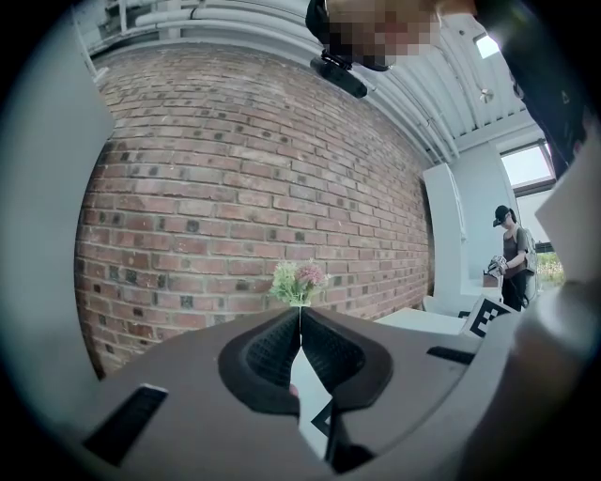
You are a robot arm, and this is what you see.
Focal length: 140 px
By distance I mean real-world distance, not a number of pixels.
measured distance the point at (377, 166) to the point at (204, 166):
980 millimetres
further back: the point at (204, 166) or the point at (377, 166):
the point at (377, 166)
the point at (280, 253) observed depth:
502 millimetres
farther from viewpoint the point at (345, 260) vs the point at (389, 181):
the point at (389, 181)
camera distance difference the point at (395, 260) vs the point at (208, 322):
435 millimetres
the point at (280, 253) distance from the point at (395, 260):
758 millimetres
